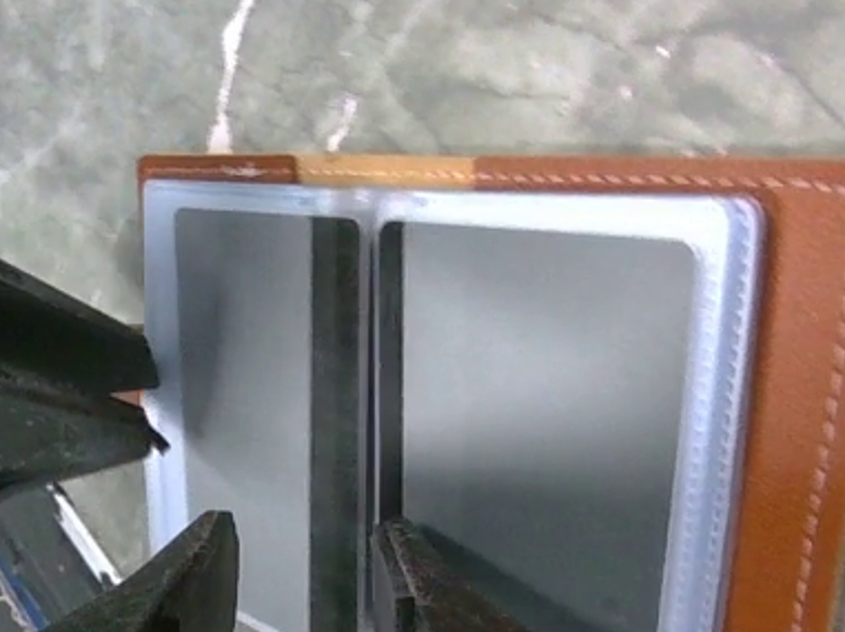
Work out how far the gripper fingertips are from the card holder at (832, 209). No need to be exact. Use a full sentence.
The Euclidean distance from the gripper fingertips to the card holder at (832, 209) is 0.09 meters.

